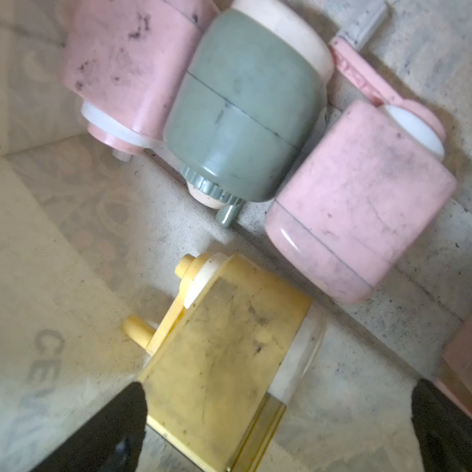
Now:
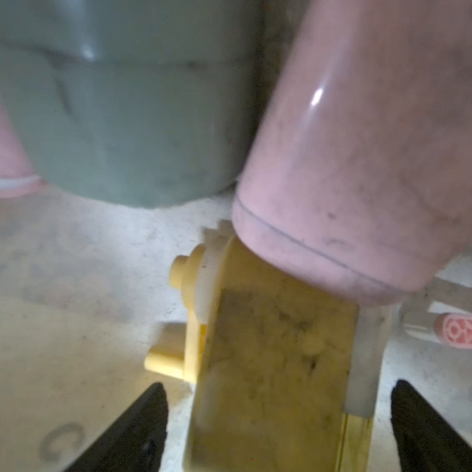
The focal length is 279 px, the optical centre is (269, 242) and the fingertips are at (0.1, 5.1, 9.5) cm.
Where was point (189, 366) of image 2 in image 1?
[158, 337]
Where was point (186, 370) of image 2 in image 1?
[153, 340]
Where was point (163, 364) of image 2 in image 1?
[135, 331]
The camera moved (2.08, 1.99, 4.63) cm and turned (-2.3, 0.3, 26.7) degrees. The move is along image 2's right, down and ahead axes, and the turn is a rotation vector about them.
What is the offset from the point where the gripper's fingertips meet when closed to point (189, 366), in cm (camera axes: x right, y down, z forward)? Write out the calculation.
Match in image 1: (158, 337)
Lens distortion: small, but non-square pixels can throw off triangulation
Estimated depth ~ 12.0 cm
Right of the camera ~ -3.4 cm
Down from the camera ~ 5.0 cm
Offset = (right, down, depth) - fingertips = (-3.4, 5.0, 12.0) - (0.1, 5.1, 9.5) = (-3.5, -0.1, 2.5) cm
Between the fingers? no
